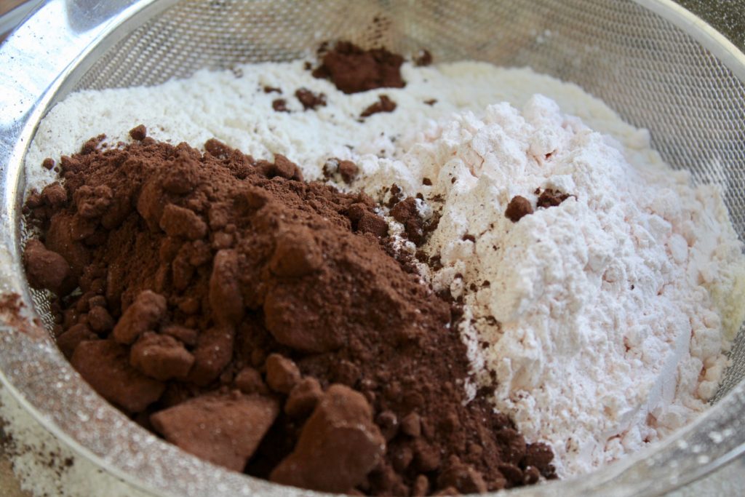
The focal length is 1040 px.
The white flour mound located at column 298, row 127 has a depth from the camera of 10.9 inches.
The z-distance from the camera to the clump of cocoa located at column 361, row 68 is 11.7 inches.
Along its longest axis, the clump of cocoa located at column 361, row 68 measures 1.0 inches.
